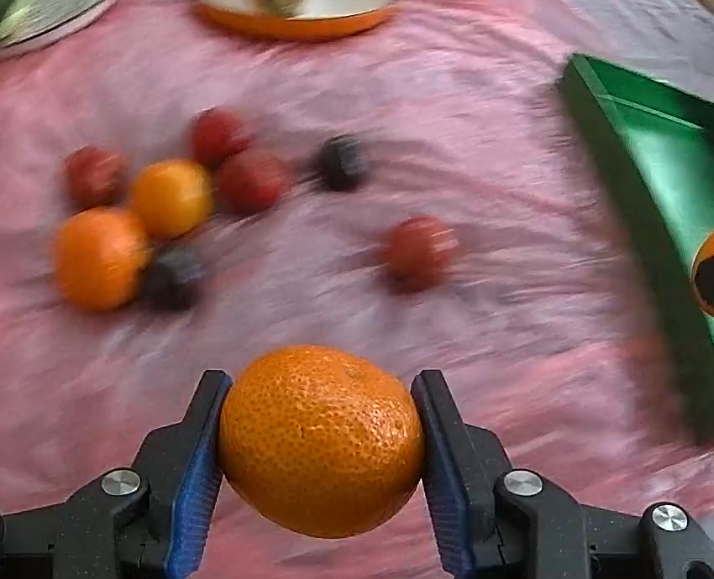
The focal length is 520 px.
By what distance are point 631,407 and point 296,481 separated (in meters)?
0.190

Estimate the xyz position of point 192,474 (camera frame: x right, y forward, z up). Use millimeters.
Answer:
(-27, 79, -31)

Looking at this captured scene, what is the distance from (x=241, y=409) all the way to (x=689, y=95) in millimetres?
469

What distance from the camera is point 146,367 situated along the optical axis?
0.191 metres

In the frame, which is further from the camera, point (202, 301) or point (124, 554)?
point (202, 301)

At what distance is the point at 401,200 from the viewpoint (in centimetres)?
26.1

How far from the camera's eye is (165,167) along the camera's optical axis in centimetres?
22.9

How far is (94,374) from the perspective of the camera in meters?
0.184

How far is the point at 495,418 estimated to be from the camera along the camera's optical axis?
0.655 feet

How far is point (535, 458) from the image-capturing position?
0.627ft

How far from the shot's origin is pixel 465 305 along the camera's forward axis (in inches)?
9.06

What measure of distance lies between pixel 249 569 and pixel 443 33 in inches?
15.33

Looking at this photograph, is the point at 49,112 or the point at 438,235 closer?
the point at 438,235

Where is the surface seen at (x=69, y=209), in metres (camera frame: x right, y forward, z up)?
(-0.142, 0.225, 0.038)

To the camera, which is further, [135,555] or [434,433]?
[434,433]

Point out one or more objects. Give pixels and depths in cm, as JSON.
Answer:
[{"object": "big orange", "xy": [102, 258], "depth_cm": 19.3}, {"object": "smaller orange", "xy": [173, 198], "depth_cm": 22.5}, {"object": "pebbly mandarin", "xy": [320, 439], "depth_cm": 8.8}, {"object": "dark plum", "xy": [175, 278], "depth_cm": 20.7}, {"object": "green tray", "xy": [677, 173], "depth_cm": 34.3}]

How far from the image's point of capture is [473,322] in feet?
0.740

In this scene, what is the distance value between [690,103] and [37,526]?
0.519m
